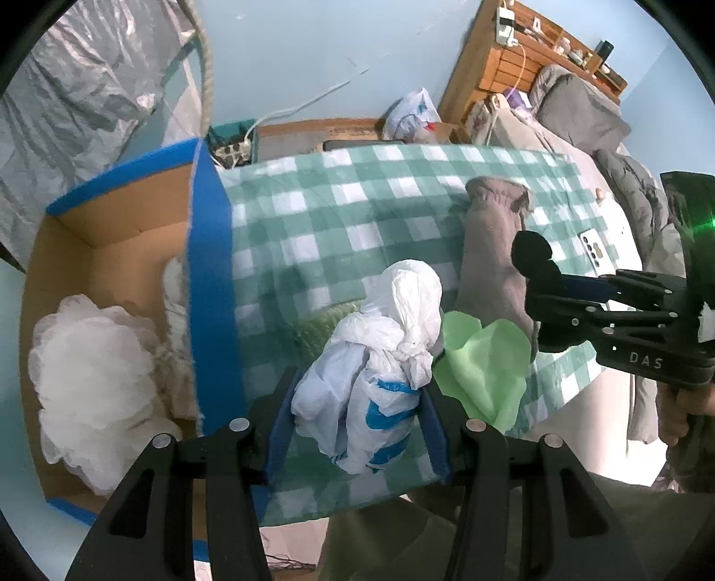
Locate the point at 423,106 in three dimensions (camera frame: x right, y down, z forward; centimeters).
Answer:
(30.5, -87.1, 97.5)

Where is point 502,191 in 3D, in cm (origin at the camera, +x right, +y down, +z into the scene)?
(16.4, -12.1, 25.5)

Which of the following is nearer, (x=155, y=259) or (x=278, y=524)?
(x=278, y=524)

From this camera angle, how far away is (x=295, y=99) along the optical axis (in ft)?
3.276

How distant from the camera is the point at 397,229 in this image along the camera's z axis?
11.37 inches

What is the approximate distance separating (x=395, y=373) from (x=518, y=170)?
43.0 cm

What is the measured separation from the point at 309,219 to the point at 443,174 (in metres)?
0.189

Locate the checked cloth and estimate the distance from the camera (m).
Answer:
(335, 214), 0.285 m

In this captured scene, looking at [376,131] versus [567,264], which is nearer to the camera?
[567,264]

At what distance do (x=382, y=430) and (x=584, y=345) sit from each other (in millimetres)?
362

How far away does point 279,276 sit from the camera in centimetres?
25.8

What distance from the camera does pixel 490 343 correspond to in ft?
0.748

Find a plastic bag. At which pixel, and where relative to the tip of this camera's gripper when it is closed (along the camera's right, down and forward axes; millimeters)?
(411, 114), offset (255, -878, 879)

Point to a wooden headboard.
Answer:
[496,62]

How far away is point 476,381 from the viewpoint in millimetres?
221

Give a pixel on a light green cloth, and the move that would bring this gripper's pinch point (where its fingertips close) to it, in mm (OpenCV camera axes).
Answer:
[481,366], offset (115, 25, 94)

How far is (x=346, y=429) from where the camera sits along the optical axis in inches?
3.84

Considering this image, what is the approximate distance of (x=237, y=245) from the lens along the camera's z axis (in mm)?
263

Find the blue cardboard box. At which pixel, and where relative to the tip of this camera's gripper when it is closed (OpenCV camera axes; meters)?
(209, 286), offset (-0.102, -0.045, 0.044)

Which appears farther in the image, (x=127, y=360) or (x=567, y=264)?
(x=567, y=264)

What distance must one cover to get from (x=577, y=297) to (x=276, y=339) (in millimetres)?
259

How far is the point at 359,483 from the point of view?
0.691 ft
